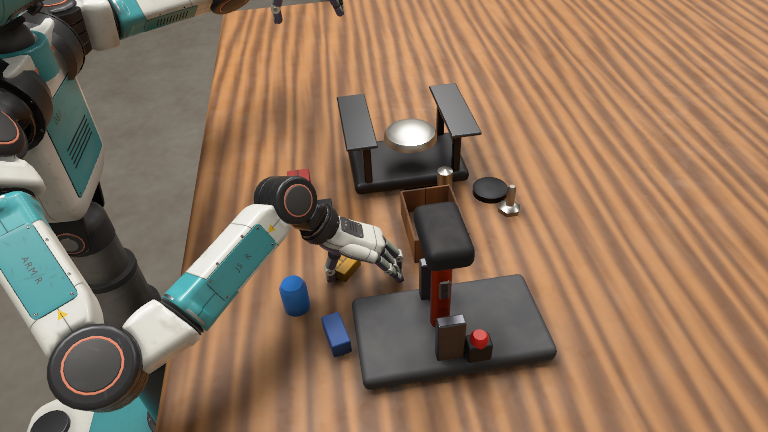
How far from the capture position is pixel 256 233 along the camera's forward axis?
0.734 metres

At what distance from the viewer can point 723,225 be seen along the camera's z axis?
3.311 ft

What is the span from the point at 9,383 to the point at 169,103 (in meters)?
1.862

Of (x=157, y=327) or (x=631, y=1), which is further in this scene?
(x=631, y=1)

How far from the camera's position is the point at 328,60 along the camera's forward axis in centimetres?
158.4

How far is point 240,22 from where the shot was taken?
5.980 ft

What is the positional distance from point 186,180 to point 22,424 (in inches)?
49.92

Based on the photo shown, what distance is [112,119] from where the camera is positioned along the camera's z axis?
3.142 meters

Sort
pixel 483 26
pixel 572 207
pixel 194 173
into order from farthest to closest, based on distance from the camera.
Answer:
pixel 194 173 > pixel 483 26 > pixel 572 207

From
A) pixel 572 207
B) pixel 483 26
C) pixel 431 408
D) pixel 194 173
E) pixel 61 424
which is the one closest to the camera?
pixel 431 408

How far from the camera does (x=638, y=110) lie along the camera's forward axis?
1313 millimetres

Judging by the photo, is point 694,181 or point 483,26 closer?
point 694,181

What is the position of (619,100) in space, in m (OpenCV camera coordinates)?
(0.584, -0.286, 1.350)

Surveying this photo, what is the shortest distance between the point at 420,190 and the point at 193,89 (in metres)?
2.741

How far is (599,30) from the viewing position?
165.3 centimetres

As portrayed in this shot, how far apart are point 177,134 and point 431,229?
263.0cm

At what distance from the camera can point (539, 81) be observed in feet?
4.719

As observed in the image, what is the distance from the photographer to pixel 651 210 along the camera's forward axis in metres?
1.048

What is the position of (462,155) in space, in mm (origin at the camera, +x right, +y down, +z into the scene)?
(174, -134, 1208)

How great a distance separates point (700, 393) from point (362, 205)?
0.649 metres

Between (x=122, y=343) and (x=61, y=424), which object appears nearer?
(x=122, y=343)

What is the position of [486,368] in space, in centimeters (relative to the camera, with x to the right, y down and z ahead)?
(14.9, 22.2, 79.4)

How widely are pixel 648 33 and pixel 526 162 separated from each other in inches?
30.76
